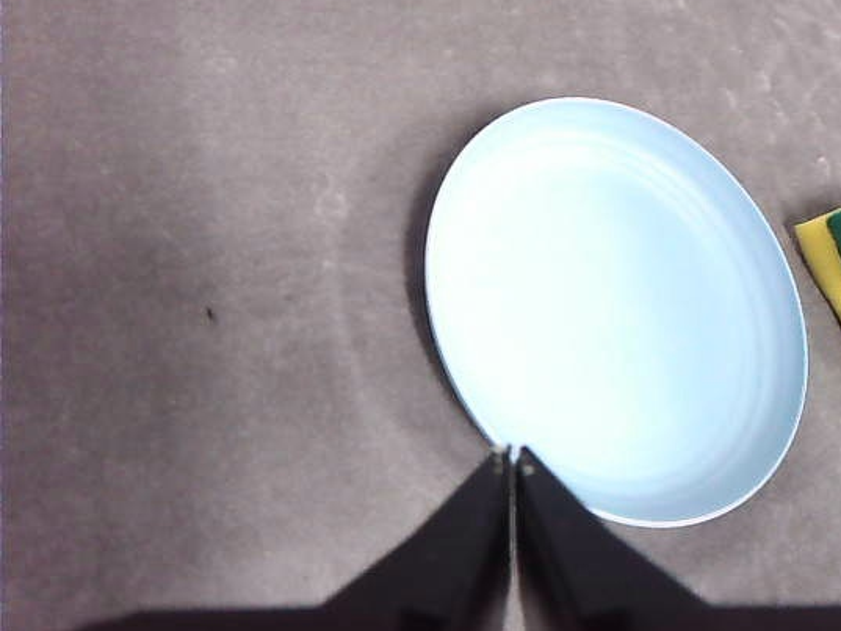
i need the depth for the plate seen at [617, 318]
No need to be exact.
34 centimetres.
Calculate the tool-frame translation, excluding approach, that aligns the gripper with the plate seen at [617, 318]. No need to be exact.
5 centimetres right; 4 centimetres down.
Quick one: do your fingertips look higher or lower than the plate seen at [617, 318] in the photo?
Lower.
